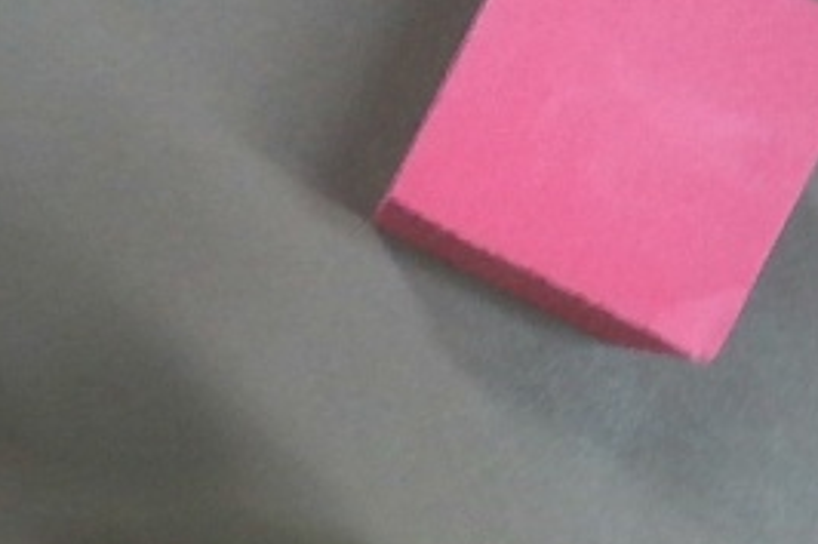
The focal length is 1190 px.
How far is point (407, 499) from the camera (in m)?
0.254
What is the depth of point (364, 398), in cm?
25.2
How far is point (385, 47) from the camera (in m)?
0.245
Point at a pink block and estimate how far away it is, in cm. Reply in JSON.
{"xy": [644, 99], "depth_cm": 19.0}
